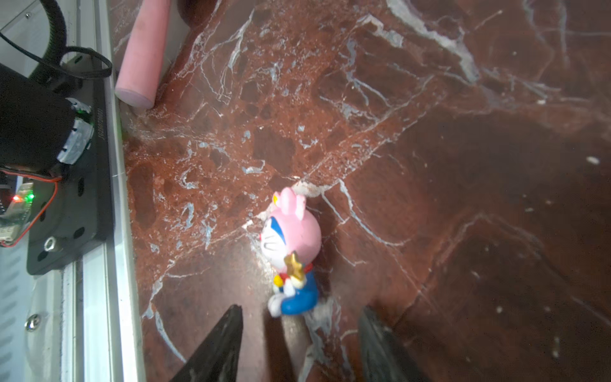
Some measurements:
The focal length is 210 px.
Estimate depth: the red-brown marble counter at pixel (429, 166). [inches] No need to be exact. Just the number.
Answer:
4
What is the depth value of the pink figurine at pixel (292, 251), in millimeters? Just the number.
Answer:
89
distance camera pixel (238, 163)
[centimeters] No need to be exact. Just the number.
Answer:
14
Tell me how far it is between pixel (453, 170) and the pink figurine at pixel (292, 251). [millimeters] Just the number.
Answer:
86
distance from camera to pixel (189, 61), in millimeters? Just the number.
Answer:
185
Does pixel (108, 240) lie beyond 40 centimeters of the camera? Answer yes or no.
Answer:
no
